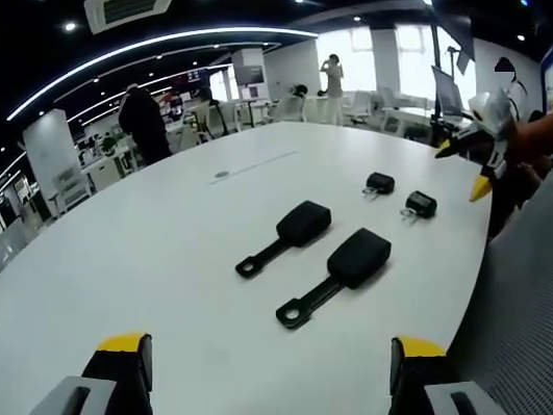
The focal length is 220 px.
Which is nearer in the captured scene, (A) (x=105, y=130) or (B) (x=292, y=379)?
(B) (x=292, y=379)

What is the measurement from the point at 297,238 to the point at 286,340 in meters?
0.141

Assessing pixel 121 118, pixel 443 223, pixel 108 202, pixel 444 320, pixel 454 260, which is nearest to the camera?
pixel 444 320

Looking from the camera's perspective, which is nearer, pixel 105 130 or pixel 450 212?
pixel 450 212

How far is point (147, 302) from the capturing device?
241 mm

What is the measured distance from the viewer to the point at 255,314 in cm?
21.6

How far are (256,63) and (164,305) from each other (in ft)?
20.828

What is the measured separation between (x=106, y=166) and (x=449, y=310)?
350.1 centimetres

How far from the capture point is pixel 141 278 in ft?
0.924

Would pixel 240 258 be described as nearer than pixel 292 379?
No

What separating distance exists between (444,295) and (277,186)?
0.377 m

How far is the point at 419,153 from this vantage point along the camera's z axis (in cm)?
60.6

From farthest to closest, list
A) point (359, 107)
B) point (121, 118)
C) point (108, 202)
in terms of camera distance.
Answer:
1. point (359, 107)
2. point (121, 118)
3. point (108, 202)

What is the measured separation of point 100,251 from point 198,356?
0.363m

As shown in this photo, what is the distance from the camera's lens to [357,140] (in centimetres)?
74.5

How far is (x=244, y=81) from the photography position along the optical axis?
505.9 centimetres

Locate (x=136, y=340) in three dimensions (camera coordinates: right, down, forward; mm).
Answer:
(-66, 60, 75)

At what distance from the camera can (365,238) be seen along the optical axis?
0.827ft

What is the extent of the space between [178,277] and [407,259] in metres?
0.313

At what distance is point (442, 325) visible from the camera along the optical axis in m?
0.160

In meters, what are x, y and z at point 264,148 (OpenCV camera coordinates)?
(-0.044, -0.215, 0.780)

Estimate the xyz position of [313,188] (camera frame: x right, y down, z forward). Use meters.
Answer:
(0.076, -0.039, 0.448)

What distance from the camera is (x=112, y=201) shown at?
0.620 meters
